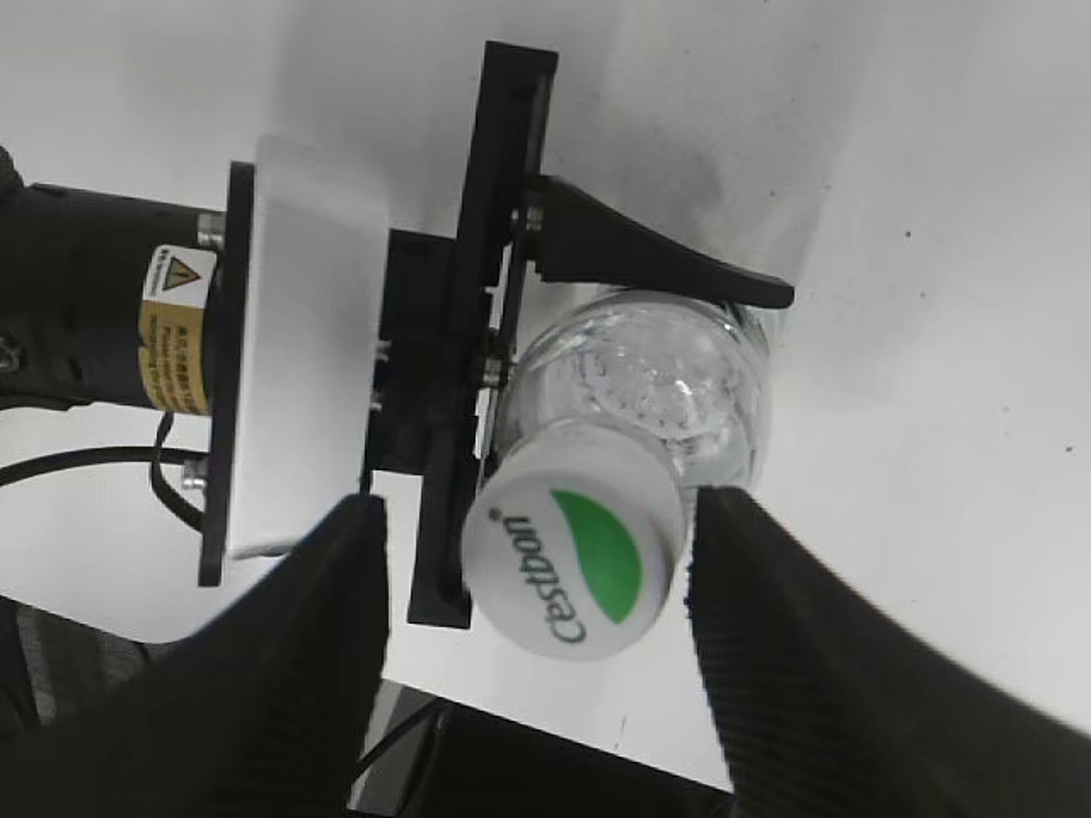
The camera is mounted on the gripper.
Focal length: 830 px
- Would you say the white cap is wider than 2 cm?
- Yep.
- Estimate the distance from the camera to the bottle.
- 19 cm.
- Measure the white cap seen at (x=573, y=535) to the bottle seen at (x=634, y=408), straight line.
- 6 cm.
